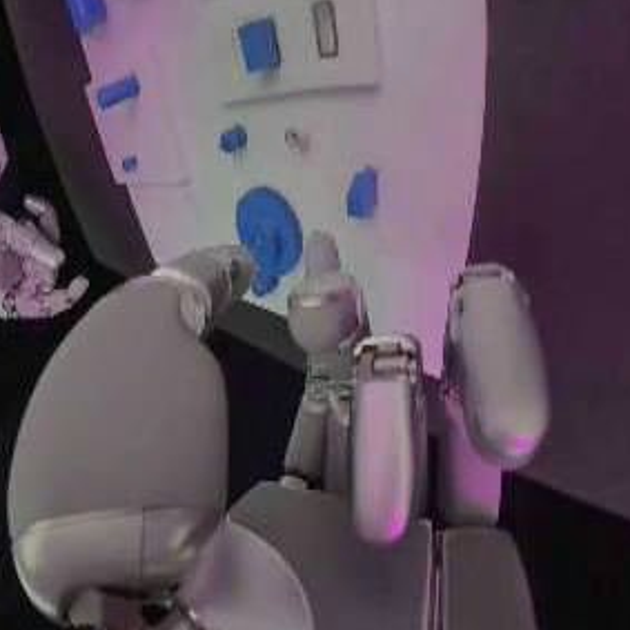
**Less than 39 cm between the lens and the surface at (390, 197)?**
Yes.

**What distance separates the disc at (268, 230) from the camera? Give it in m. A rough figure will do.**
0.22 m.

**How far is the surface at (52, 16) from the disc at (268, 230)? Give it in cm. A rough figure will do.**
38 cm.

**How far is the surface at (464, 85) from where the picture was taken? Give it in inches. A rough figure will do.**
5 in.

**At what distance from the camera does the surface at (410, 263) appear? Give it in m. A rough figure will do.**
0.19 m.

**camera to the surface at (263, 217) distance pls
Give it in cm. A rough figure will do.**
22 cm.

